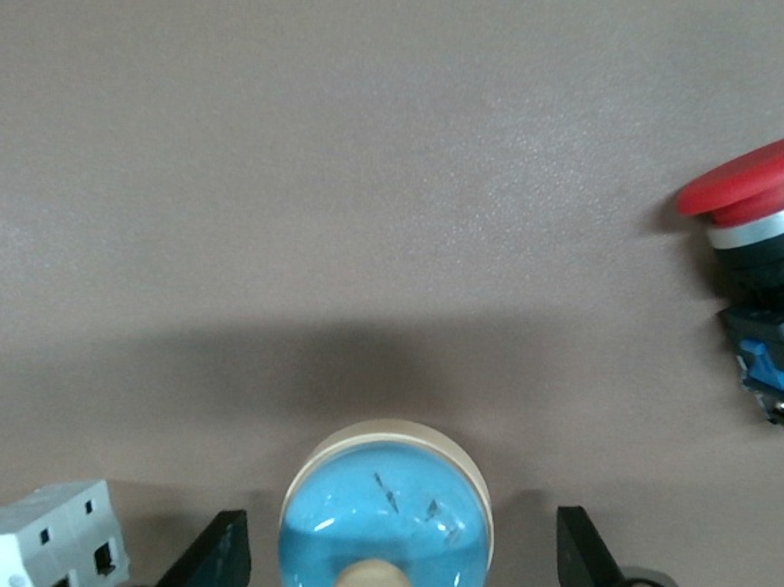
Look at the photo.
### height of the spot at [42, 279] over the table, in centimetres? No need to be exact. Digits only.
0

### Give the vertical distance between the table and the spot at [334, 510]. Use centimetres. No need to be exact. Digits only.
3

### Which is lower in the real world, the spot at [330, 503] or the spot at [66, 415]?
spot at [66, 415]

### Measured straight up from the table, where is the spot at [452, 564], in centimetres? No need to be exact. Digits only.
3

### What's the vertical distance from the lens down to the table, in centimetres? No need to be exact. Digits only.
16

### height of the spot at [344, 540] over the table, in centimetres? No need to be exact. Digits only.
3

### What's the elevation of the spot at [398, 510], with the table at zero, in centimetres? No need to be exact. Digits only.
3

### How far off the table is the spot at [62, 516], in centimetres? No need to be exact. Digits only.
2

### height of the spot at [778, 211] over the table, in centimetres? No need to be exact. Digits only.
3

